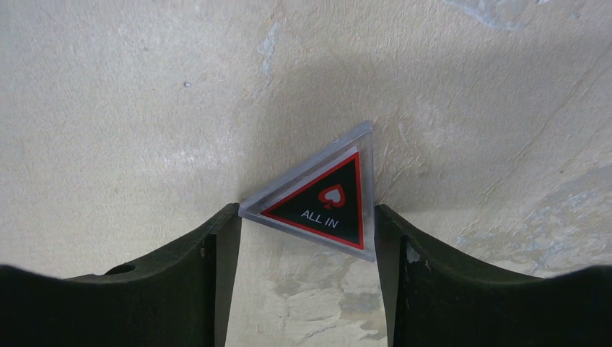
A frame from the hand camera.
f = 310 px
[request] The table seen at (130, 87): more than 8.5 cm from the lens or not?
[reply] Yes.
[request] Pick the farther one: the spot at (17, 243) or the spot at (254, 167).
[reply] The spot at (17, 243).
[request] Checking: how far is the table seen at (130, 87) from the spot at (254, 167)?
[reply] 6 cm.
[request] Find the real distance, not the image one, between the spot at (337, 225) and the spot at (445, 254).
[reply] 7 cm.
